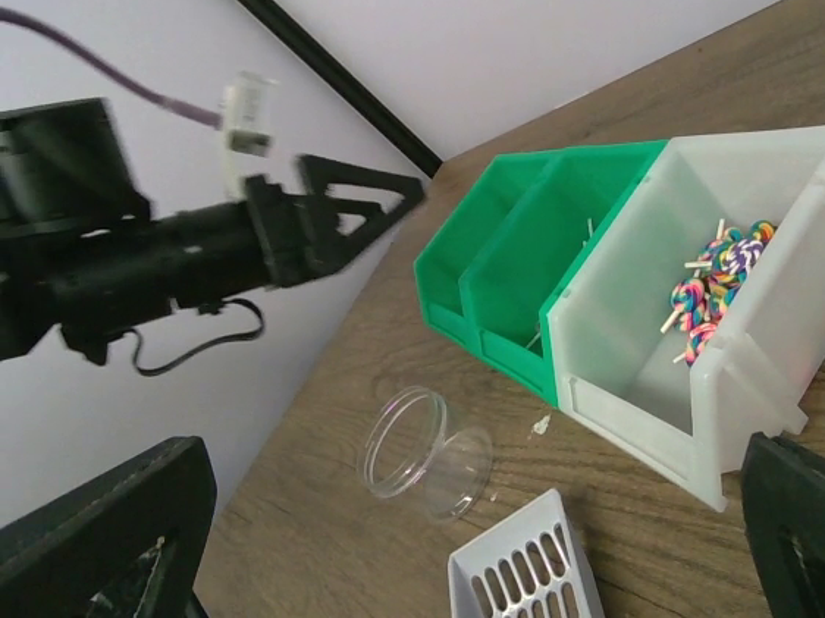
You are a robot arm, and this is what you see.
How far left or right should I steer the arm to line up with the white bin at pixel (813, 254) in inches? 6.1 inches to the right
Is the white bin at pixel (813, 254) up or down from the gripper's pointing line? Down
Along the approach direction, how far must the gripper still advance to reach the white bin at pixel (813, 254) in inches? Around 6.6 inches
